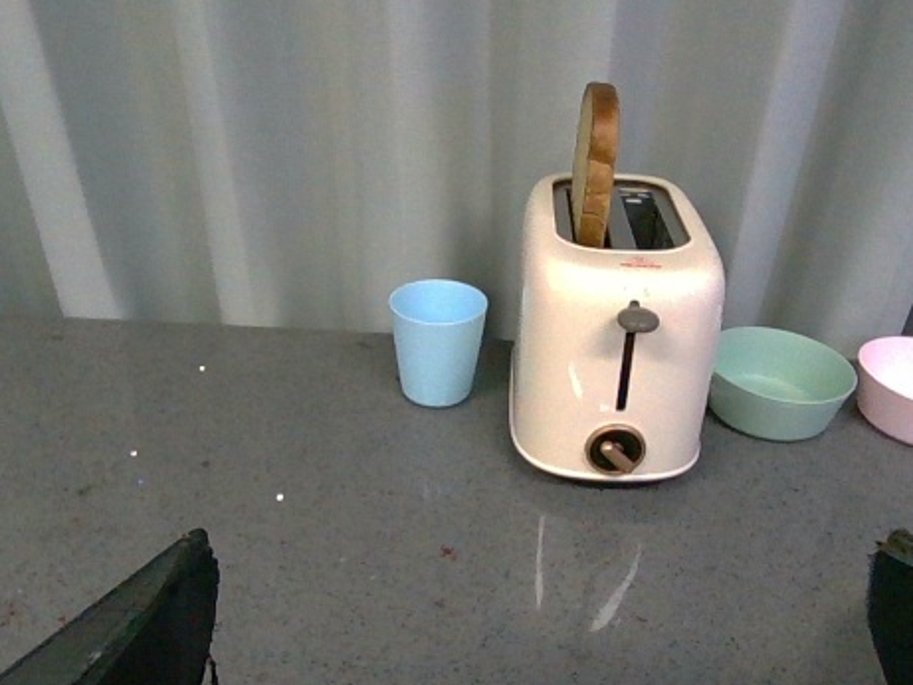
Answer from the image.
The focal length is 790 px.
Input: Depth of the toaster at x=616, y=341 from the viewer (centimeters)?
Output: around 48.9 cm
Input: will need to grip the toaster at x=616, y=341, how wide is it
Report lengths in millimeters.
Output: around 127 mm
